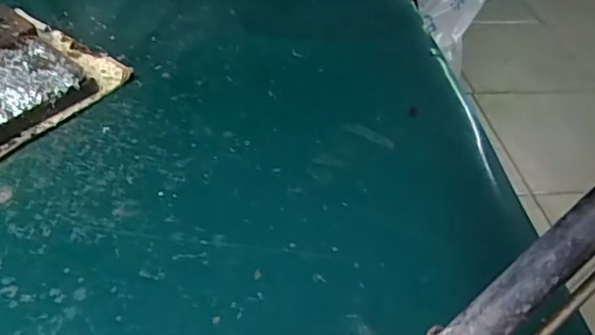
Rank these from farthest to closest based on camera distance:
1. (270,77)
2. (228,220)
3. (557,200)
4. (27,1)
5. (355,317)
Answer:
(557,200) → (27,1) → (270,77) → (228,220) → (355,317)

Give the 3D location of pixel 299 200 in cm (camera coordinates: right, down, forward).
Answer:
(0.1, 1.7, 28.8)

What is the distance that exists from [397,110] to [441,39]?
0.60 m

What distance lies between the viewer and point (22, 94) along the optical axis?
1.018 ft

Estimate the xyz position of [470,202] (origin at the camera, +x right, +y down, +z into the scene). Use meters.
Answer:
(0.089, 0.018, 0.293)

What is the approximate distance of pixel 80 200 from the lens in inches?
10.94

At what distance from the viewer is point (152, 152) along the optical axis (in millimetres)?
307

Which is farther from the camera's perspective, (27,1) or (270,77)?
(27,1)

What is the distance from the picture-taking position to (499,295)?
6.07 inches

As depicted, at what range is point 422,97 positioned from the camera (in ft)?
1.19

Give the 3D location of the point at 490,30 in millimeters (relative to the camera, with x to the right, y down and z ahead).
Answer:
(674, -477, 1971)

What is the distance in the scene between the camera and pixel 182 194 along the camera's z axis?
11.22 inches

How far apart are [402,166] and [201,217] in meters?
0.11

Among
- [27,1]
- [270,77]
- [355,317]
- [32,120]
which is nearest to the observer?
[355,317]

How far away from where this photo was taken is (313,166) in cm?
30.7

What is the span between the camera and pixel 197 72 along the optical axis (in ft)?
1.18

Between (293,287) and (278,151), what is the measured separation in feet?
0.28

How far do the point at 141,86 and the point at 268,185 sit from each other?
113mm

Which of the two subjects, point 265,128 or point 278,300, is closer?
point 278,300

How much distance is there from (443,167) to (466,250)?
57mm

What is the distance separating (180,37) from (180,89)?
62 millimetres

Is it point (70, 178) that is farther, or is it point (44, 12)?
point (44, 12)

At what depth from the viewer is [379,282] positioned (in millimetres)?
255
